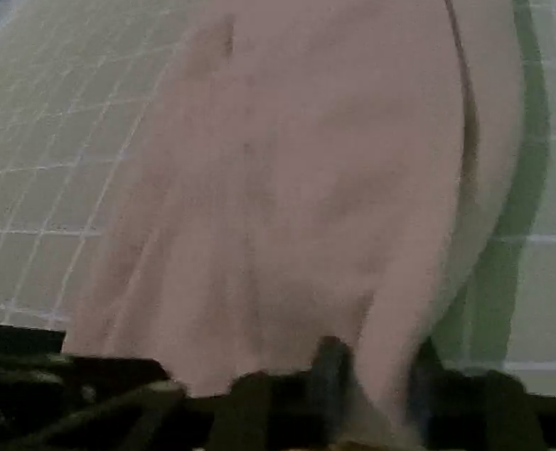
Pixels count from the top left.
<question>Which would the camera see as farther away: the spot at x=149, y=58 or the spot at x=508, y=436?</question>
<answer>the spot at x=149, y=58</answer>
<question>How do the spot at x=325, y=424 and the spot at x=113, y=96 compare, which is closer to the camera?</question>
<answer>the spot at x=325, y=424</answer>
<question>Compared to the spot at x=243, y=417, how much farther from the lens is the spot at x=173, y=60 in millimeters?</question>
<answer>approx. 234 mm</answer>
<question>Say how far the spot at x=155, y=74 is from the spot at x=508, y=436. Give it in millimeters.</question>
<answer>approx. 298 mm</answer>
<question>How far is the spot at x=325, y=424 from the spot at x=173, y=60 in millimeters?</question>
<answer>approx. 270 mm</answer>
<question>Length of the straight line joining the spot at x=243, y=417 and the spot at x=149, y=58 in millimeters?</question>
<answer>approx. 299 mm</answer>
